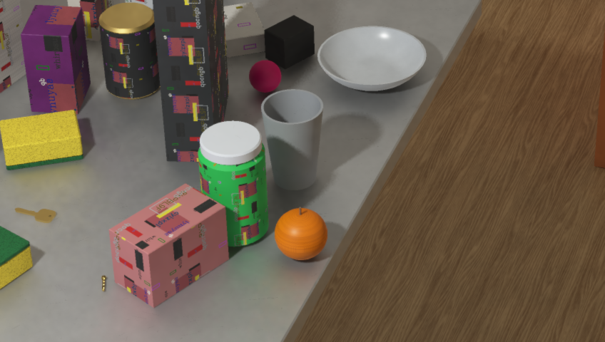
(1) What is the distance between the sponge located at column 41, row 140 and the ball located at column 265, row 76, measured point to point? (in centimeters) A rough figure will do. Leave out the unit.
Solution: 31
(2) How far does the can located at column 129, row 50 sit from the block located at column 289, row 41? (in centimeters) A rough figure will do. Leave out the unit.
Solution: 22
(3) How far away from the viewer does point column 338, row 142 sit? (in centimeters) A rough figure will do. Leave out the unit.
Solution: 238
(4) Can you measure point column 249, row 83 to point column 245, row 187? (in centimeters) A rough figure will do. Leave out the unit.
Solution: 36
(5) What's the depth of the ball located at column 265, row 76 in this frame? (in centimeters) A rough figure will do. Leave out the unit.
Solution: 245
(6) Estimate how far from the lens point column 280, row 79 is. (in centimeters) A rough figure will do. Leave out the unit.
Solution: 247
